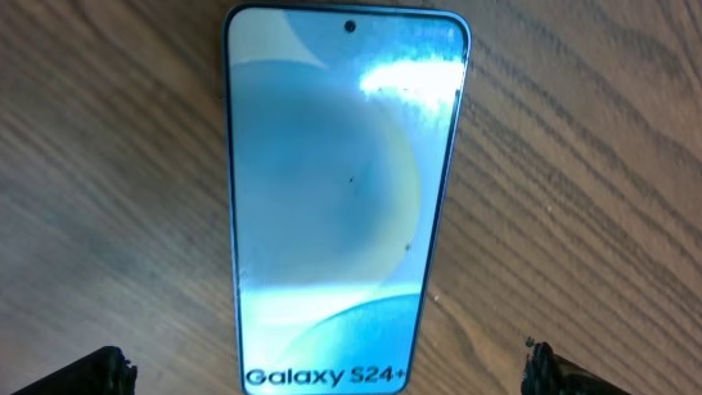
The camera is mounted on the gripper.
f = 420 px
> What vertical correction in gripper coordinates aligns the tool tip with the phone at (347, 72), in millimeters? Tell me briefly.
Move 57mm up.
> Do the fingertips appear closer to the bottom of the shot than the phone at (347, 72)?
Yes.
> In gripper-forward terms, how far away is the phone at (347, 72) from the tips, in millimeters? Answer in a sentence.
The forward distance from the fingertips along the gripper's axis to the phone at (347, 72) is 66mm.
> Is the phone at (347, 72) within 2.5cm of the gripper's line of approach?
No.
